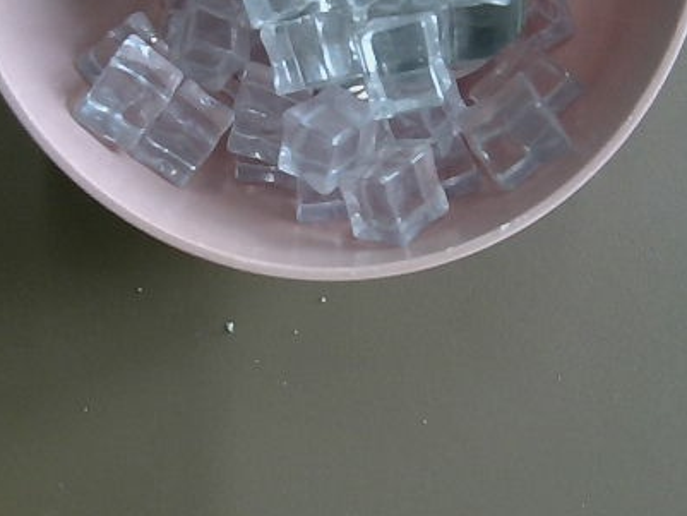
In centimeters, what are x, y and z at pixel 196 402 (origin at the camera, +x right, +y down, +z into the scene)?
(-5.8, 5.6, 31.2)

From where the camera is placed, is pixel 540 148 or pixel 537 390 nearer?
pixel 540 148

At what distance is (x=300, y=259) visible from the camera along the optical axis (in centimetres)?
22.0

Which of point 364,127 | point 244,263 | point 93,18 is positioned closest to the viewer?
point 244,263

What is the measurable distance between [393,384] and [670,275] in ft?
0.383

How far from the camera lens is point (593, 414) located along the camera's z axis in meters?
0.319

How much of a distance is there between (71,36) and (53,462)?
16.6cm

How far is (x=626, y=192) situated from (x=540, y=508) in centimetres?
12.9

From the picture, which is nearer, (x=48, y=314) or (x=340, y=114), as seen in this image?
(x=340, y=114)

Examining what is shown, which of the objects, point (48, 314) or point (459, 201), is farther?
point (48, 314)

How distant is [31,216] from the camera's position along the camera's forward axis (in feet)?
0.993

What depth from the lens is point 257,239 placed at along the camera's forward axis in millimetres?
233

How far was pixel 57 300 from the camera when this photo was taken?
0.306 meters

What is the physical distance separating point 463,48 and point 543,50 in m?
0.045

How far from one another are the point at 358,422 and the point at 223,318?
6.7 centimetres

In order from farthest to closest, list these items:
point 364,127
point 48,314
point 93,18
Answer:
point 48,314, point 93,18, point 364,127

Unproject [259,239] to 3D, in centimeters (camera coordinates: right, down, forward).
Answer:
(-2.5, -0.6, 23.3)

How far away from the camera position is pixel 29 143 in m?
0.300

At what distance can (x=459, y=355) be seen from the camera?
1.031 ft

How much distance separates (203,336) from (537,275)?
13.3cm

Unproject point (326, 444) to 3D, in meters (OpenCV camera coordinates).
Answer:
(-0.007, 0.073, 0.315)

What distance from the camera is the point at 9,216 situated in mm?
302

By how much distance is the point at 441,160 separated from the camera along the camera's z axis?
0.239 meters
